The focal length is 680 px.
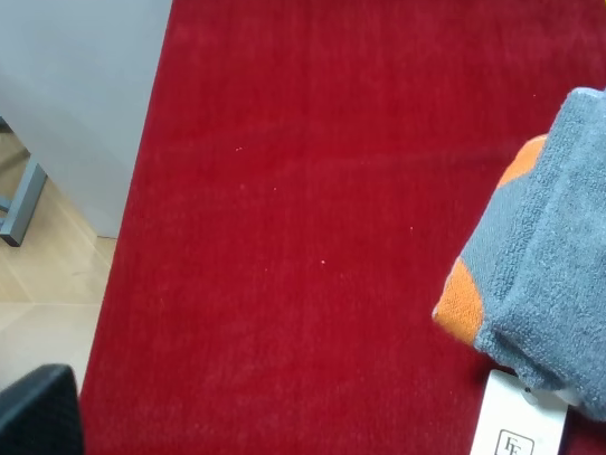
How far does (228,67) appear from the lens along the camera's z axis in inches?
19.76

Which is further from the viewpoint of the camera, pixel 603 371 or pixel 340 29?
pixel 340 29

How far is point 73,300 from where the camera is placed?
122.1 cm

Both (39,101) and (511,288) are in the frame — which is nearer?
(511,288)

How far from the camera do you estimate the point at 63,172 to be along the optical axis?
110.4 centimetres

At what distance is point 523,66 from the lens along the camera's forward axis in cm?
46.9

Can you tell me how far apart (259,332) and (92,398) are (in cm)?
9.8

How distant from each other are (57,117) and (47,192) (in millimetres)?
417

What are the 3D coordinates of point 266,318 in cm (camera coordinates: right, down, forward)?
(-2.1, 5.3, 39.5)

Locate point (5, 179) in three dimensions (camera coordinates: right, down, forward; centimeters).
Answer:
(-59.6, -9.6, 139.2)

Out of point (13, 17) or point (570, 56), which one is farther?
point (13, 17)

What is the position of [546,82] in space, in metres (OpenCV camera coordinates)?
(0.165, -0.098, 0.460)

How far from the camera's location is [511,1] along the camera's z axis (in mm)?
504

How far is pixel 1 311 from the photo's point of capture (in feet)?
4.03

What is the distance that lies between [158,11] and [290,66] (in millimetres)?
343

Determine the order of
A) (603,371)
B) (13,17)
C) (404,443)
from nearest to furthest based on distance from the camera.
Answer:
1. (603,371)
2. (404,443)
3. (13,17)

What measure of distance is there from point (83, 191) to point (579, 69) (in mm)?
881

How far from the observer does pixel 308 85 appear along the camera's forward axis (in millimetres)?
484

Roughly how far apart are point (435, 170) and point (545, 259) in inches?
5.54

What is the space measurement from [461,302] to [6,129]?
1364 mm

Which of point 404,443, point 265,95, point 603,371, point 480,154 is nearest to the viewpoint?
point 603,371

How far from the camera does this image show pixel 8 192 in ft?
4.51

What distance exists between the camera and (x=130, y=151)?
1020 millimetres
